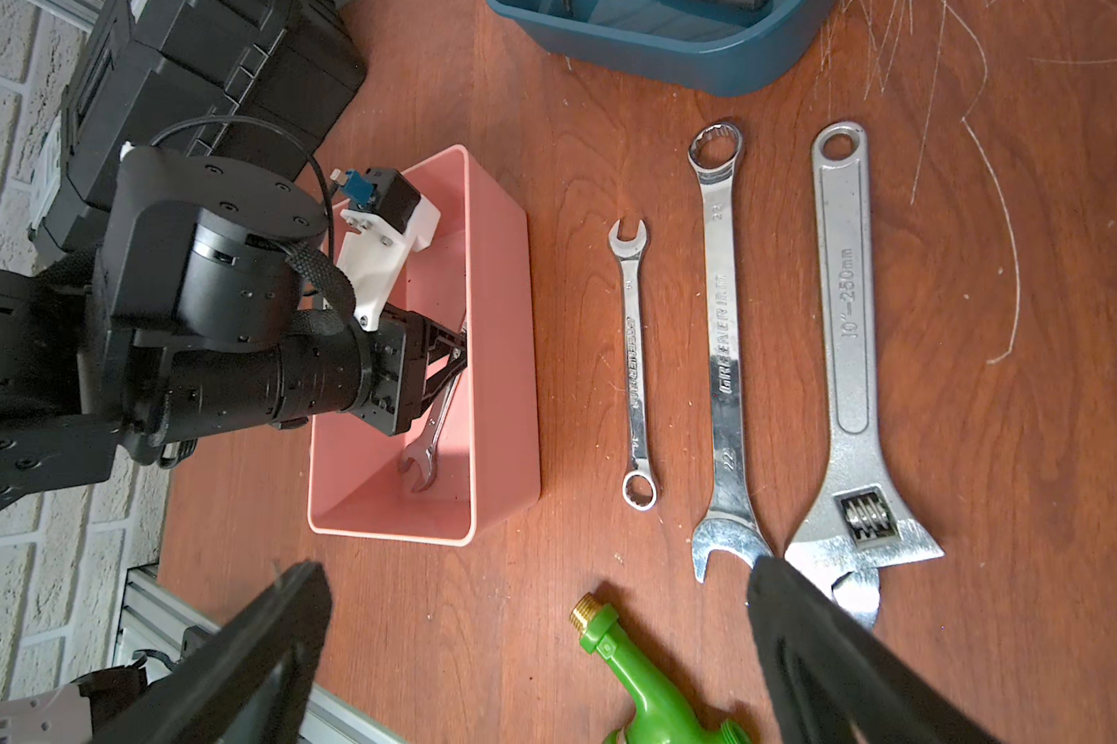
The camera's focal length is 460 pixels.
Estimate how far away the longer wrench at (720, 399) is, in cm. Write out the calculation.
Actual size ≈ 24.0 cm
Edge pixels: (702, 130), (731, 553)
Size in pixels = √((731 - 702)² + (553 - 130)²) = 424 px
Distance from the camera = focal length × actual size / size in pixels = 460 × 24.0 / 424 = 26.0 cm
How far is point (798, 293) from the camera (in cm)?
25.8
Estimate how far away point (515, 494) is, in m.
0.296
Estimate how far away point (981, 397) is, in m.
0.213
